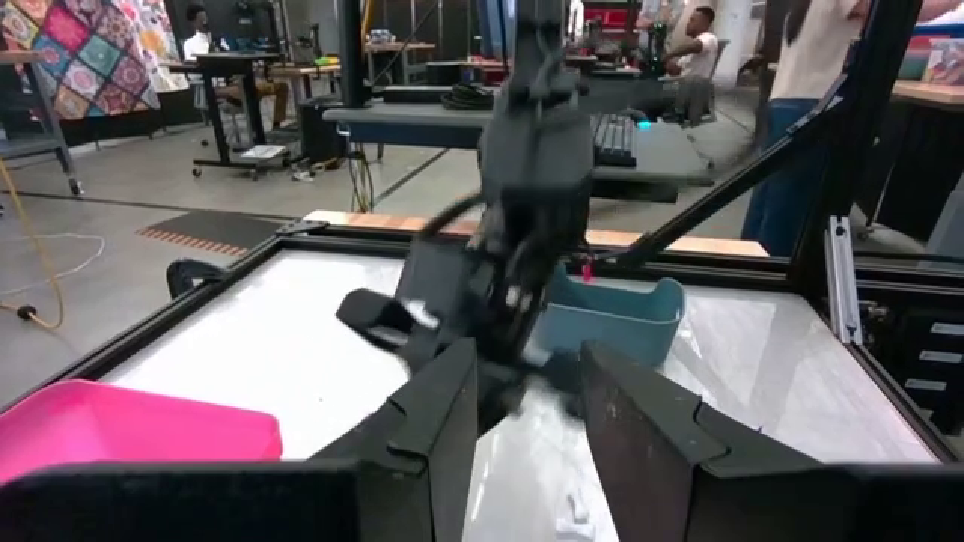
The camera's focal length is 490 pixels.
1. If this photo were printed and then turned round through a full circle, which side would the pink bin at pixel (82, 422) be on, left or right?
left
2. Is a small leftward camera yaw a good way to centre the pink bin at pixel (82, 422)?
yes
